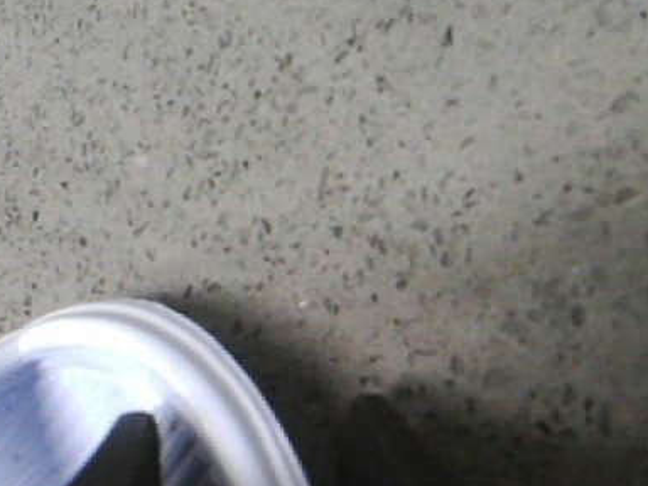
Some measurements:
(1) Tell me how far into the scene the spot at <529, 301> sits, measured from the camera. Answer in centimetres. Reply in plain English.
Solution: The spot at <529, 301> lies at roughly 12.4 cm from the camera.
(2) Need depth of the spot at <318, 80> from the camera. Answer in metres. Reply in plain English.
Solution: Relative to the camera, the spot at <318, 80> sits at a depth of 0.156 m.
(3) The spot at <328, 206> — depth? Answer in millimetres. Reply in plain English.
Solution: Along the camera's viewing axis, the spot at <328, 206> is 146 mm out.
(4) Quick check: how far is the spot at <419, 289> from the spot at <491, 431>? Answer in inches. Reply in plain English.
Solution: Taking depth into account, the spot at <419, 289> and the spot at <491, 431> are 1.0 in apart.
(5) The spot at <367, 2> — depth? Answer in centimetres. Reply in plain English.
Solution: The distance from the camera to the spot at <367, 2> is 15.5 cm.
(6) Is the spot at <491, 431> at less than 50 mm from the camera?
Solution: No
